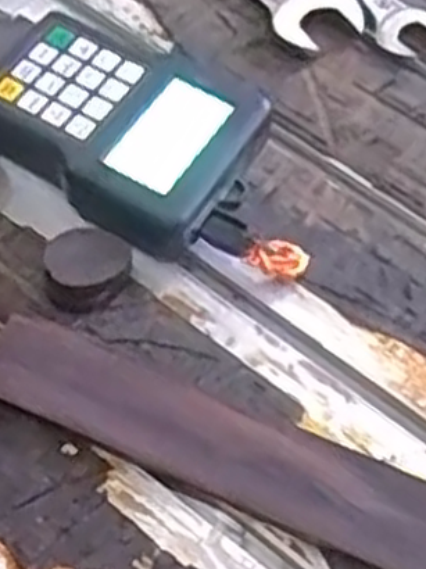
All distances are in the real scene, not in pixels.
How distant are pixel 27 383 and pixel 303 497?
0.14 meters

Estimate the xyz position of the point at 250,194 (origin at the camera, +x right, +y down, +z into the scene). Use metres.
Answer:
(0.021, -0.050, 0.560)

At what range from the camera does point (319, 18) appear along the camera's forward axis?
2.030 feet

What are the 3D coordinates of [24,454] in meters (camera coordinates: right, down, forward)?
(-0.091, 0.082, 0.468)

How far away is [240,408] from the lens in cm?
48.3

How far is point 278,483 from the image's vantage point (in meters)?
0.46

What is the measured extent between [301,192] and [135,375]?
5.98 inches

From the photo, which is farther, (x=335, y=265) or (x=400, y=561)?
(x=335, y=265)

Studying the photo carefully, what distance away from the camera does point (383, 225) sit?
0.56 m

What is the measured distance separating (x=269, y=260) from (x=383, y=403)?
3.76 inches

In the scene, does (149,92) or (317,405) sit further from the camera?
(149,92)

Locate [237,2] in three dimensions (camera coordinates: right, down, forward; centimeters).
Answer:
(1.6, -18.0, 63.6)

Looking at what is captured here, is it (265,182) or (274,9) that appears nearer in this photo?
(265,182)

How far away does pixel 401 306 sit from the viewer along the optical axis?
52.7 cm

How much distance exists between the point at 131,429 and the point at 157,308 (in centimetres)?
7.6

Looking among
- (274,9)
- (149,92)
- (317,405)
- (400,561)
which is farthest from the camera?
(274,9)

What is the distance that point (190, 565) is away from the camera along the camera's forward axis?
449 millimetres

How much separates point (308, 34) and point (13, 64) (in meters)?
0.18

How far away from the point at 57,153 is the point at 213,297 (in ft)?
0.37

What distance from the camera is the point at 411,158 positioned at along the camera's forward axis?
579 millimetres

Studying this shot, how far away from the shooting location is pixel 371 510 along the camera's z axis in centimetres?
45.5

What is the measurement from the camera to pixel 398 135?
0.59m

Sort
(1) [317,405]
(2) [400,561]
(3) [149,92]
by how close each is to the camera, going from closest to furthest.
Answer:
(2) [400,561] < (1) [317,405] < (3) [149,92]
